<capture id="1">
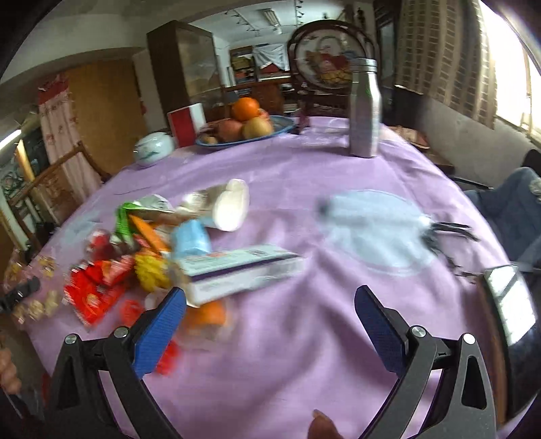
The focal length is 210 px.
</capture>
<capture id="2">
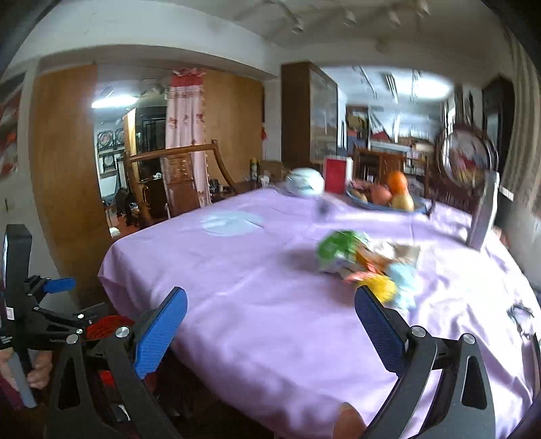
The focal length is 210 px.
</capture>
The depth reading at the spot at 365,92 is 140 in.
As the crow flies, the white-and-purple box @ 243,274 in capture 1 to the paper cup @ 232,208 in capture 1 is 4 in.
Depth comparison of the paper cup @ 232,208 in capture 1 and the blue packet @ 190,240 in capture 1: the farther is the paper cup.
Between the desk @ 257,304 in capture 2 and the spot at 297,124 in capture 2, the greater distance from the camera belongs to the spot at 297,124 in capture 2.
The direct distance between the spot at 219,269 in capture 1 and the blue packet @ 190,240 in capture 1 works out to 2 in.
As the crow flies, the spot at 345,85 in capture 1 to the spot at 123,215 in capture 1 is 22 in.
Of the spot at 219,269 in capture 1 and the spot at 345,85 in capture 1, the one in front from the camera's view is the spot at 219,269 in capture 1.
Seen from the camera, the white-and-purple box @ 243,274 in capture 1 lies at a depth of 6 in.
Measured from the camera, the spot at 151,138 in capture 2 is 122 in away.
